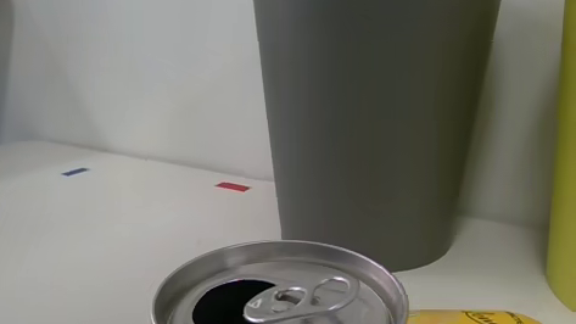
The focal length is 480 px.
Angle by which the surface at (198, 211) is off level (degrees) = 0
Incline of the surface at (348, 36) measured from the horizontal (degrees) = 82
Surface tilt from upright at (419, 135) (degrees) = 7
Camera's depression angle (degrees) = 15
